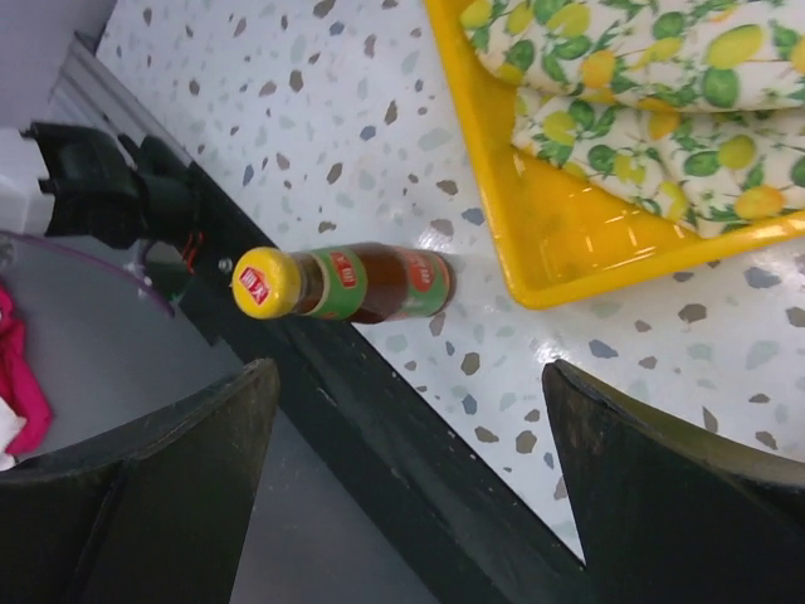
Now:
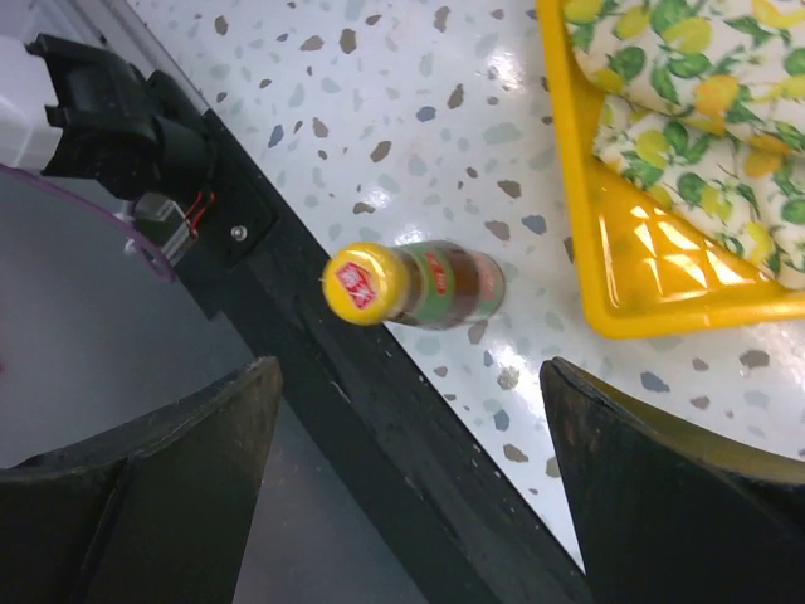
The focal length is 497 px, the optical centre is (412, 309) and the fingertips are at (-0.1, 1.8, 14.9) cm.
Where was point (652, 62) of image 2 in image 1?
[540, 50]
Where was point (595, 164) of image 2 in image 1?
[514, 152]
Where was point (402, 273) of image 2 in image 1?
[293, 269]
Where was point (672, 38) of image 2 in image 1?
[555, 26]
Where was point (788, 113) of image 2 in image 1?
[660, 75]
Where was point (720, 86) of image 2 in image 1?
[600, 61]
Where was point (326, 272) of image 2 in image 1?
[234, 278]
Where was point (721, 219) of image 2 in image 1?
[635, 183]
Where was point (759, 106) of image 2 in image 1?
[635, 73]
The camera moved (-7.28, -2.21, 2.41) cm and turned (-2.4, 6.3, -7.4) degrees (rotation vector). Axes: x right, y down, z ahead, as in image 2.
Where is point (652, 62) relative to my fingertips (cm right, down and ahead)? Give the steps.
In image 1: (540, 50)
Lens distortion: small
With the camera's turn undone = (540, 50) rotated by (2.4, -6.3, 7.4) degrees = (519, 45)
Disparity in x = 519 − 652 = -133 px
Pixels from centre = 519 − 412 = 107 px
Depth = (focal length × move right − pixels from centre × move ahead) ÷ disparity = (497 × (-7.28) − 107 × 2.41) ÷ (-133) = (-3618.16 − 257.87) ÷ (-133) = -3876.03 ÷ (-133) = 29.1 cm
Right of the camera ≈ 14.3 cm
Down from the camera ≈ -14.7 cm
Offset = (right, down, depth) − fingertips = (14.3, -14.7, 29.1) − (-0.1, 1.8, 14.9) = (14.4, -16.5, 14.2) cm
Would the fingertips close on that exact spot? no
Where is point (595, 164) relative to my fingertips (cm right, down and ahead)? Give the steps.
In image 1: (514, 152)
Lens distortion: small
With the camera's turn undone = (514, 152) rotated by (2.4, -6.3, 7.4) degrees = (480, 143)
Disparity in x = 480 − 595 = -115 px
Pixels from centre = 480 − 412 = 68 px
Depth = (focal length × move right − pixels from centre × move ahead) ÷ disparity = (497 × (-7.28) − 68 × 2.41) ÷ (-115) = (-3618.16 − 163.88) ÷ (-115) = -3782.04 ÷ (-115) = 32.9 cm
Right of the camera = (x − centre x) × depth ÷ focal length = (595 − 412) × 32.9 ÷ 497 = 12.1 cm
Down from the camera = (y − centre y) × depth ÷ focal length = (164 − 309) × 32.9 ÷ 497 = -9.6 cm
Offset = (right, down, depth) − fingertips = (12.1, -9.6, 32.9) − (-0.1, 1.8, 14.9) = (12.2, -11.4, 18.0) cm
Would the fingertips close on that exact spot? no
